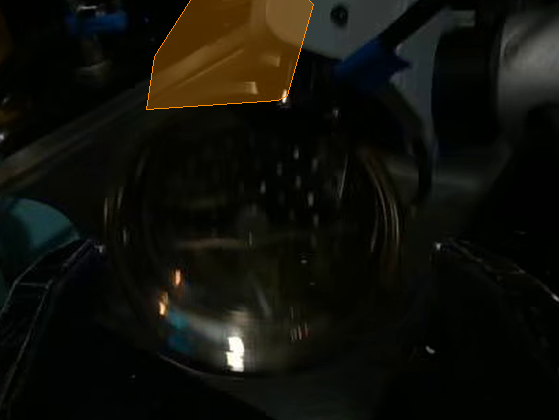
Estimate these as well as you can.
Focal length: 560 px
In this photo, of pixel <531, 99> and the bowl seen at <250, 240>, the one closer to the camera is the bowl seen at <250, 240>.
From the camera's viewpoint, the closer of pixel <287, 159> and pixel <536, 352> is pixel <536, 352>.
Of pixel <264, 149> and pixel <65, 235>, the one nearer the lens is pixel <264, 149>.
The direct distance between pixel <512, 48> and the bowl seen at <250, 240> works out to 121 mm.
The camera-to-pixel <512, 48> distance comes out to 206 mm.
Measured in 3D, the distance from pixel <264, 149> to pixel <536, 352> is 104 mm.
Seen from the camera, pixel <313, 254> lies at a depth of 169 mm.
